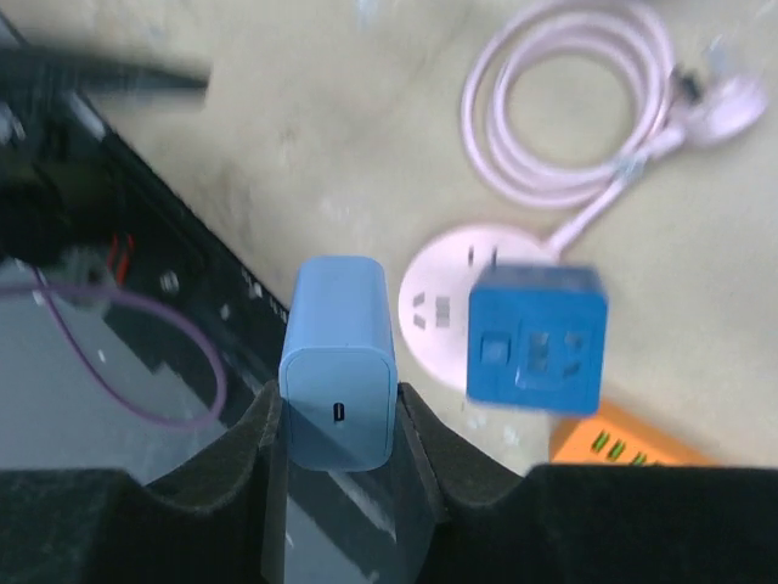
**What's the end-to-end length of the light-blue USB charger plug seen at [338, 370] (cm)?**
5.8 centimeters

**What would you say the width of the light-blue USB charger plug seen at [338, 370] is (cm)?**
2.6 centimeters

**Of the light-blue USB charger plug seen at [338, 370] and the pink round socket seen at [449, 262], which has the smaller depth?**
The light-blue USB charger plug

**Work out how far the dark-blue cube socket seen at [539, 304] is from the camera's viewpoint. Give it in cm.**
23.3 centimeters

